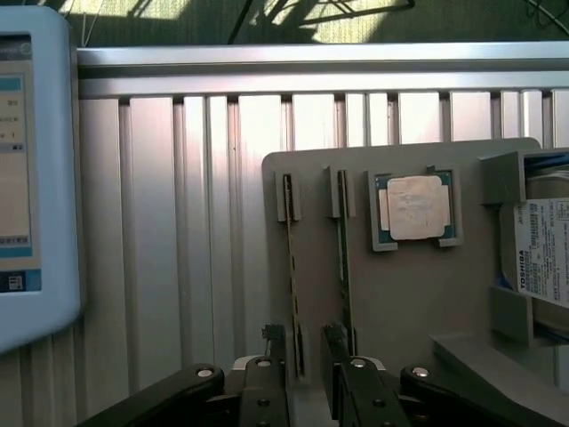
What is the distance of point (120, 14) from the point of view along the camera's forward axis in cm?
107.2

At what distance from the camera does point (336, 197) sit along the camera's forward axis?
0.764ft

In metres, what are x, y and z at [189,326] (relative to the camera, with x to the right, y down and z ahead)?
(-0.069, 0.081, 0.258)

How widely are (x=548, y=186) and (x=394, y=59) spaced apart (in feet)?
0.449

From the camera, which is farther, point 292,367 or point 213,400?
point 292,367

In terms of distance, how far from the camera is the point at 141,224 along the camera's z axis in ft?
0.844

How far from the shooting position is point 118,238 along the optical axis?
10.08 inches

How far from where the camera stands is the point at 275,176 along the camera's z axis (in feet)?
0.826

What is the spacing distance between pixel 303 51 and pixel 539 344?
0.839ft

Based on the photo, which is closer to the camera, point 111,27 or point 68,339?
point 68,339

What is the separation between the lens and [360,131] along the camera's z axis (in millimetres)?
262

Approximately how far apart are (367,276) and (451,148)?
0.113 meters

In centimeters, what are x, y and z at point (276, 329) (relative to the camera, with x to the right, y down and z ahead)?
(-0.3, 4.4, 13.6)

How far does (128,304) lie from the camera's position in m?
0.259

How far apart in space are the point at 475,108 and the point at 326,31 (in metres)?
0.962

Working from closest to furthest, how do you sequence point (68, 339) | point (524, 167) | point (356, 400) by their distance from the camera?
point (356, 400) < point (524, 167) < point (68, 339)

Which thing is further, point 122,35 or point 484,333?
point 122,35

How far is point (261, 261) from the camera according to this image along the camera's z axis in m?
0.258

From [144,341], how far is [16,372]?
9.7 centimetres

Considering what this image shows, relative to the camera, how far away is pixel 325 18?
1.088 meters

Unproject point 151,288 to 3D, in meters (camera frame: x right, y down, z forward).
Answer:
(-0.097, 0.052, 0.257)

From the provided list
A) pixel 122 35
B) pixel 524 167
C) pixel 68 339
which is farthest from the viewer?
pixel 122 35

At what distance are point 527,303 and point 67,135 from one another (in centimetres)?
31.4
